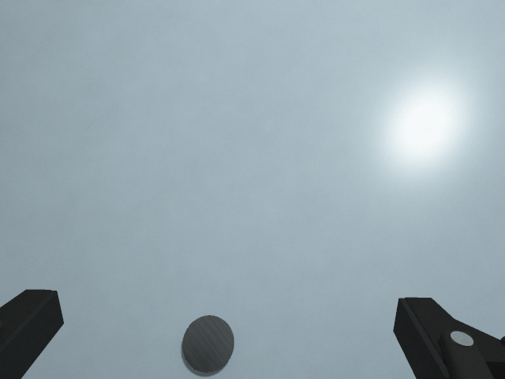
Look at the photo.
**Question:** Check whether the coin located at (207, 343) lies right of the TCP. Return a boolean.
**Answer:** false

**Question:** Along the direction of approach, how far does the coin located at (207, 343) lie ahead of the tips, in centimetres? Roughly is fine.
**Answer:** 5 cm

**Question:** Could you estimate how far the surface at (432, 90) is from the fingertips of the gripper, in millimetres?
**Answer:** 183 mm

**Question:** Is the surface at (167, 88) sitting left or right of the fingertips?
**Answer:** left

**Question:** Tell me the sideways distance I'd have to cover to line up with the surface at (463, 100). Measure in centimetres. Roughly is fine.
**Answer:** right 13 cm

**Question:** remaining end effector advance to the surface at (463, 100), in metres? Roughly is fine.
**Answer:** 0.13 m

